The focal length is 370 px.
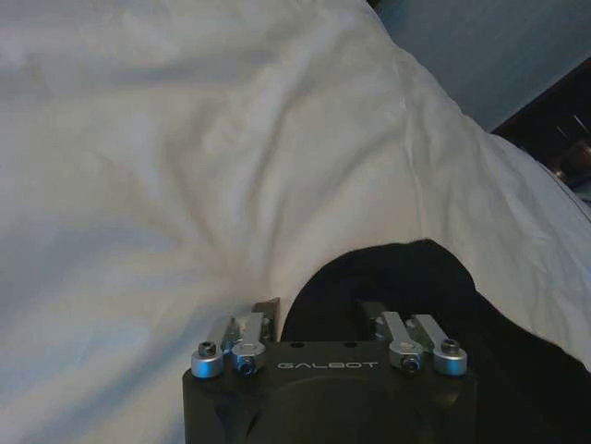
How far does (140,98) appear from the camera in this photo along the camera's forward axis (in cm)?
22.2

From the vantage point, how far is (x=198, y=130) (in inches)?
9.51

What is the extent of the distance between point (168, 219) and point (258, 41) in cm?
28.1

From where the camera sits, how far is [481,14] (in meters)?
2.694

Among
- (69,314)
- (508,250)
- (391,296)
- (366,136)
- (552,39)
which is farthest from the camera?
(552,39)

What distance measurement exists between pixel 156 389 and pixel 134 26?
9.58 inches

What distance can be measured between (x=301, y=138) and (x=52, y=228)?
22.3 cm

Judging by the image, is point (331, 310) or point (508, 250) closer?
point (331, 310)

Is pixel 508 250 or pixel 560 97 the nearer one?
pixel 508 250

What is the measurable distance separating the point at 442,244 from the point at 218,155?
26.1 centimetres

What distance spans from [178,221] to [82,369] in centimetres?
8.3

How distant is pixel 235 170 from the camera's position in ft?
0.802

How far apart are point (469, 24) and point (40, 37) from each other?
326.5cm

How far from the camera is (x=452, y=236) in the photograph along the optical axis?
1.399ft

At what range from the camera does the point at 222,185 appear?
22.7 cm

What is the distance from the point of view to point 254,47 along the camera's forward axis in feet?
1.208

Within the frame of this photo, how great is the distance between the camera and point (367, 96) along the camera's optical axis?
512 millimetres

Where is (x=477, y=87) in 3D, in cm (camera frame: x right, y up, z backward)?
(150.6, 115.8, -301.0)

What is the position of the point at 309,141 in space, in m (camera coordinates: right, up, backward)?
(0.012, 0.077, -0.330)

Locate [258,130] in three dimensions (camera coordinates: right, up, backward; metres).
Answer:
(-0.031, 0.076, -0.290)

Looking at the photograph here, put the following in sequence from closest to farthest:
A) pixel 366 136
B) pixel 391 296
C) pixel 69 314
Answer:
pixel 69 314
pixel 391 296
pixel 366 136

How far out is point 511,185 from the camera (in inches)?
34.07
